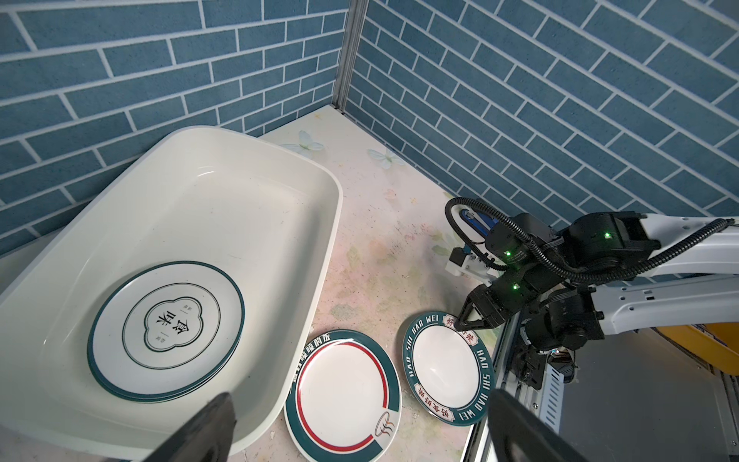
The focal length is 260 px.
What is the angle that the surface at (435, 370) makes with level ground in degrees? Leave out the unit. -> 2
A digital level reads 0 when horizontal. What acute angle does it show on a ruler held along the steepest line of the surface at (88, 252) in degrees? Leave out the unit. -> 79
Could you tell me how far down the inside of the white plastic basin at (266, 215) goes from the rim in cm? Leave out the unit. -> 8.4
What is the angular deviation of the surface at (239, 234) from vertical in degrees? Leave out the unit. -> 89
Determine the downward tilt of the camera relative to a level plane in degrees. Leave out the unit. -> 48
